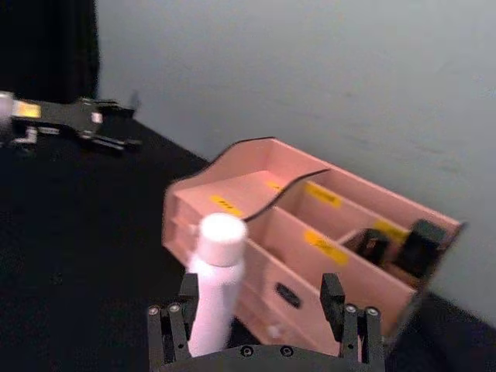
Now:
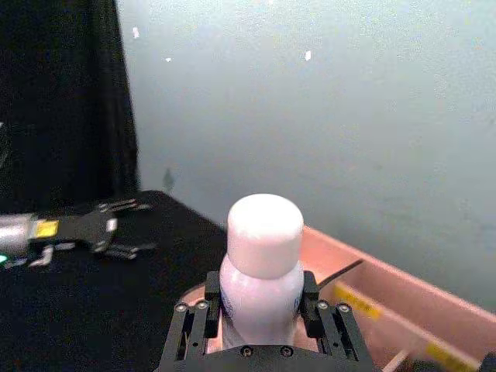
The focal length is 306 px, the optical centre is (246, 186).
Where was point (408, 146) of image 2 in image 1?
[379, 77]
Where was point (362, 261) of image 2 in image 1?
[329, 170]
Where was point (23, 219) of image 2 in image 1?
[3, 96]
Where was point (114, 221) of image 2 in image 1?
[99, 115]
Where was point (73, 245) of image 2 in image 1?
[57, 131]
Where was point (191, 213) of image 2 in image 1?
[157, 135]
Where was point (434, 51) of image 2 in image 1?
out of view
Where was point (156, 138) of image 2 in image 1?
[122, 54]
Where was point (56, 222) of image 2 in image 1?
[38, 106]
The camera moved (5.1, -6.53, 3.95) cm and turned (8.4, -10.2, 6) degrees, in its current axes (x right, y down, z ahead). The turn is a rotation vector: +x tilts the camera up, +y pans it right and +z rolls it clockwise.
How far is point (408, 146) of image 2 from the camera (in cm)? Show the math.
Same point in image 1: (379, 77)
Lens distortion: small
Without the rotation = (379, 77) rotated by (-8.4, 10.2, -6) degrees = (431, 101)
Parallax in y = 101 - 146 = -45 px
Pixels from centre = 101 - 186 = -85 px
Depth = (focal length * move down - pixels from centre * move ahead) / parallax = (306 * (-6.53) - (-85) * 3.95) / (-45) = (-1998.18 - (-335.75)) / (-45) = -1662.43 / (-45) = 36.9 cm
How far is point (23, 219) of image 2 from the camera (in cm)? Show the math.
Same point in image 1: (3, 96)
Lens distortion: small
Without the rotation = (3, 96) rotated by (-8.4, 10.2, -6) degrees = (81, 170)
Parallax in x = 81 - 23 = 58 px
Pixels from centre = 81 - 246 = -165 px
Depth = (focal length * move right - pixels from centre * move ahead) / parallax = (306 * 5.1 - (-165) * 3.95) / 58 = (1560.6 - (-651.75)) / 58 = 2212.35 / 58 = 38.1 cm
